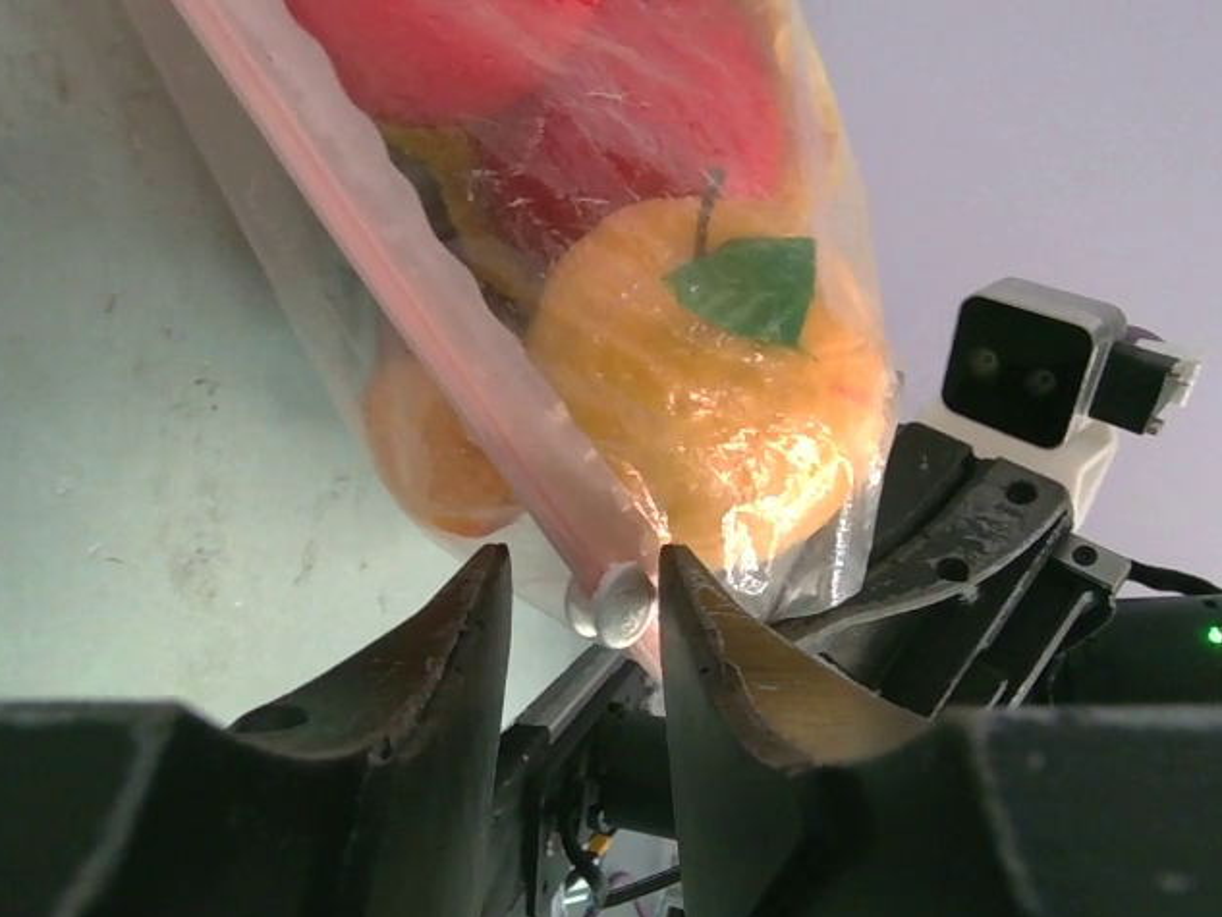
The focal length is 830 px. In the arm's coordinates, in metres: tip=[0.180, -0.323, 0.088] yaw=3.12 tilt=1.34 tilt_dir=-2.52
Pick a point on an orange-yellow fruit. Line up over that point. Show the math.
Orange-yellow fruit: pixel (736, 423)
Spot straight below the gripper: (192, 521)
Offset right in the image: about 0.017 m
Offset up in the image: about 0.023 m
Image right, in the arm's axes = (cos(yaw), sin(yaw)) = (cos(3.12), sin(3.12)) = (-1.000, 0.022)
Image up, in the arm's axes = (-sin(yaw), cos(yaw)) = (-0.022, -1.000)
Move = offset right * image right + offset up * image up = 0.017 * (-1.000, 0.022) + 0.023 * (-0.022, -1.000) = (-0.018, -0.023) m
Target = tip + move = (0.180, -0.323) + (-0.018, -0.023) = (0.162, -0.346) m
Distance to move = sqrt((-0.018)^2 + (-0.023)^2) = 0.029 m
Lined up before moving (within 0.02 m)? 0.029 >= 0.02, so no
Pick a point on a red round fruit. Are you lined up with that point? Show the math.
Red round fruit: pixel (655, 111)
Spot straight below the gripper: (192, 521)
Offset right in the image: about 0.029 m
Offset up in the image: about 0.080 m
Image right, in the arm's axes = (cos(yaw), sin(yaw)) = (cos(3.12), sin(3.12)) = (-1.000, 0.022)
Image up, in the arm's axes = (-sin(yaw), cos(yaw)) = (-0.022, -1.000)
Move = offset right * image right + offset up * image up = 0.029 * (-1.000, 0.022) + 0.080 * (-0.022, -1.000) = (-0.031, -0.079) m
Target = tip + move = (0.180, -0.323) + (-0.031, -0.079) = (0.149, -0.402) m
Distance to move = sqrt((-0.031)^2 + (-0.079)^2) = 0.085 m
Lined up (within 0.02 m)? 0.085 >= 0.02, so no
